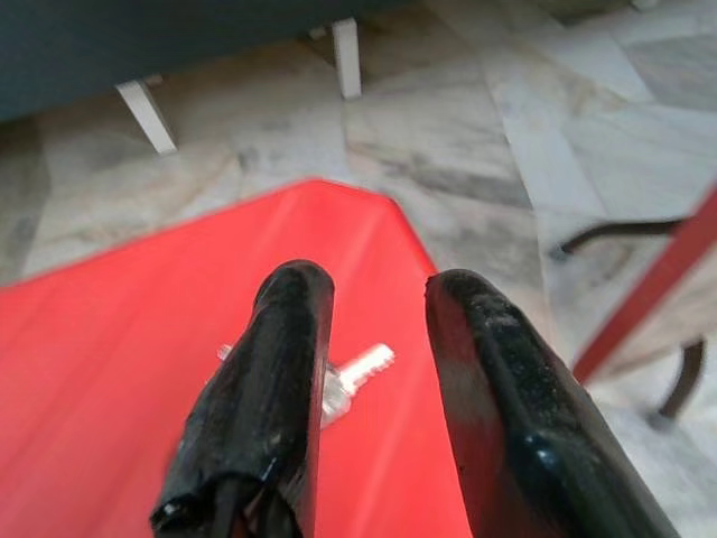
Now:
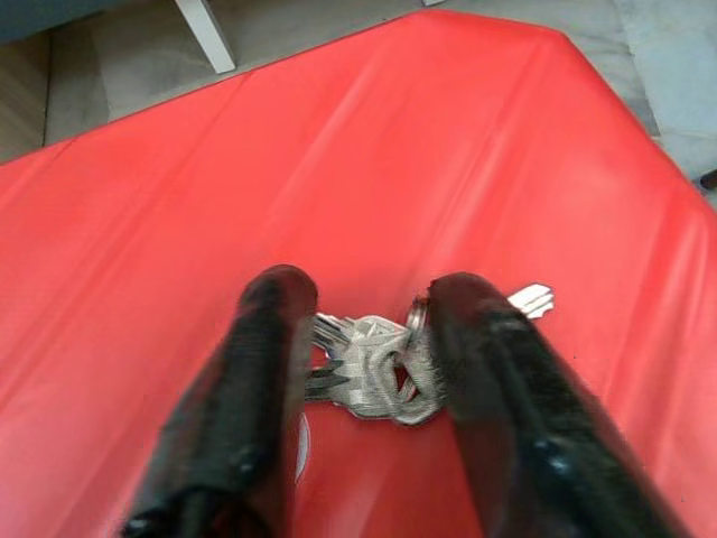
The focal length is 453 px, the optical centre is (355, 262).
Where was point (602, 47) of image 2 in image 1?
[486, 138]
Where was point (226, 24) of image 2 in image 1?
[168, 108]
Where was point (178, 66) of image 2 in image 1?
[121, 146]
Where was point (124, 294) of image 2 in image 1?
[145, 365]
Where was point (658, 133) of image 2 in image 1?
[531, 207]
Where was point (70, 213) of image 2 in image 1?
[99, 314]
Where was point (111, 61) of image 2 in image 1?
[53, 139]
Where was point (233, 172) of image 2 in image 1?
[209, 285]
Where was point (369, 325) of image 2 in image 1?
hidden
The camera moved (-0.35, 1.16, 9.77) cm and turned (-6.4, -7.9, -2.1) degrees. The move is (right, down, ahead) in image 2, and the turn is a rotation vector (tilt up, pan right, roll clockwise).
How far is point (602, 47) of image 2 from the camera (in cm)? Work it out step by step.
Same point in image 1: (486, 138)
Lens distortion: small
Corrected for the turn = (486, 138) rotated by (6.4, 7.9, 2.1) degrees = (570, 80)
Disparity in y = 80 - 47 = 33 px
Pixels from centre = 80 - 262 = -182 px
Depth = (focal length · move down - pixels from centre · move ahead) / disparity = (453 · 1.16 - (-182) · 9.77) / 33 = (525.48 - (-1778.14)) / 33 = 2303.62 / 33 = 69.8 cm
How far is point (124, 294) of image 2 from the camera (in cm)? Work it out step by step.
Same point in image 1: (145, 365)
Lens distortion: small
Corrected for the turn = (145, 365) rotated by (6.4, 7.9, 2.1) degrees = (217, 303)
Disparity in x = 217 - 124 = 93 px
Pixels from centre = 217 - 355 = -138 px
Depth = (focal length · move right - pixels from centre · move ahead) / disparity = (453 · (-0.35) - (-138) · 9.77) / 93 = (-158.55 - (-1348.26)) / 93 = 1189.71 / 93 = 12.8 cm
